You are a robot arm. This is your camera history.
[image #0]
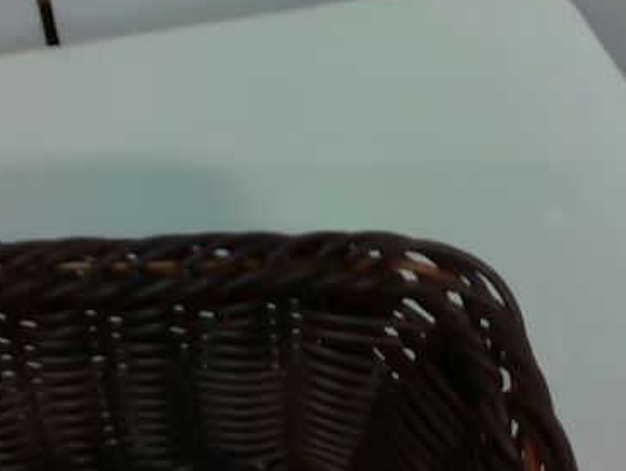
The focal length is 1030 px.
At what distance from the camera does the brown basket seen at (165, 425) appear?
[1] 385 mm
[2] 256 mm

1

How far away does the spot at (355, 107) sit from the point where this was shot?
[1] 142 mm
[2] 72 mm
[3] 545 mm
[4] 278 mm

3

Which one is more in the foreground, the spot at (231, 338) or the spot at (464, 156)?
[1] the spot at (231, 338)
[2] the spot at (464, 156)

1

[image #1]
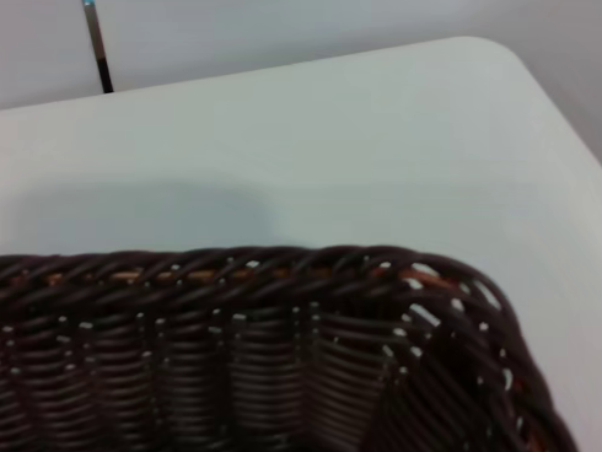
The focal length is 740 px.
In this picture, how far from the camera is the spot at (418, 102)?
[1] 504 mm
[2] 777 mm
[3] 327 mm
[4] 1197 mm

1

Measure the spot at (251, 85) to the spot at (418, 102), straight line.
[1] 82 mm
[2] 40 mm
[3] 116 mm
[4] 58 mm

3

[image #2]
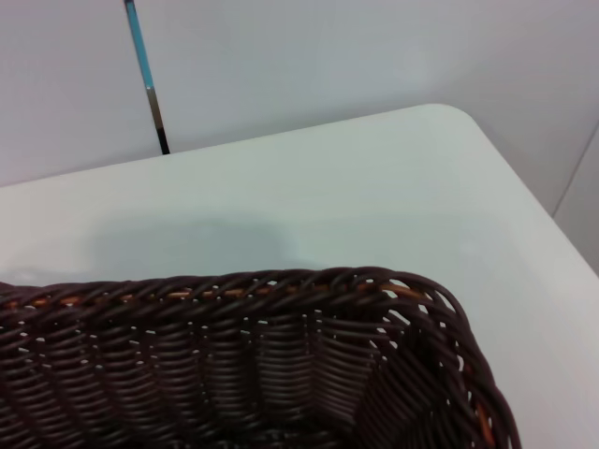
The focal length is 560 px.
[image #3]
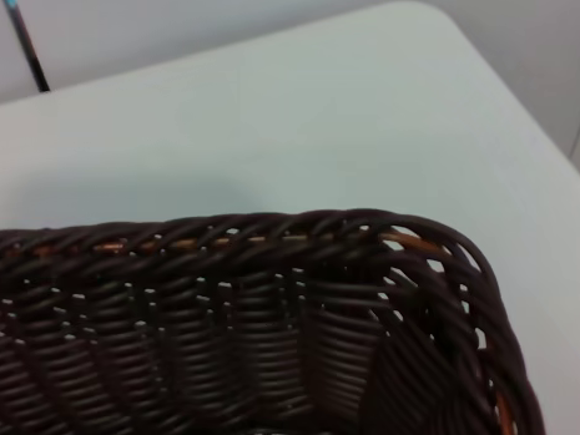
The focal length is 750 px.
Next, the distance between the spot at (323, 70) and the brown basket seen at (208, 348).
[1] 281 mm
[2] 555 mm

1

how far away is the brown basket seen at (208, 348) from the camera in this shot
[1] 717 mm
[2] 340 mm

2

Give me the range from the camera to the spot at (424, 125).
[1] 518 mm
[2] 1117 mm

1

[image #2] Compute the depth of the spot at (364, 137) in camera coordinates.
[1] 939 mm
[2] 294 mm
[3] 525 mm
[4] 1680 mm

3

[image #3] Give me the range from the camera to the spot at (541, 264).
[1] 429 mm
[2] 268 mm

1

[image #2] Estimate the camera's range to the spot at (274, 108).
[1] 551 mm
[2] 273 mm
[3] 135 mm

1

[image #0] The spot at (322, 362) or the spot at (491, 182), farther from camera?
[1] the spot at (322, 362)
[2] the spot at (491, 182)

2

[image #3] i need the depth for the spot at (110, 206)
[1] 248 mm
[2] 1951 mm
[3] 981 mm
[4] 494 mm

4

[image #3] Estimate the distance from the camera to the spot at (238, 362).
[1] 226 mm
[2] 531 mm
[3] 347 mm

3

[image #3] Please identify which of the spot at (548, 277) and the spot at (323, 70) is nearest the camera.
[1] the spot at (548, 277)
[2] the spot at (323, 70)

1

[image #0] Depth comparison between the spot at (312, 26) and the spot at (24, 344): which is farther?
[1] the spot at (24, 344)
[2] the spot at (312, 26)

2

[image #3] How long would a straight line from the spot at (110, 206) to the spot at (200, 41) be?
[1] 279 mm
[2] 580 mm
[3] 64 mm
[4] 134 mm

4

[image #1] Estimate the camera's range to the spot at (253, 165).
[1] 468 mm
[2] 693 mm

1

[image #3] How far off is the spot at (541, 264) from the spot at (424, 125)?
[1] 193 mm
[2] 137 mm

2

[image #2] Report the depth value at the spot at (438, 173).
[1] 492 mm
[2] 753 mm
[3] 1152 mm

1

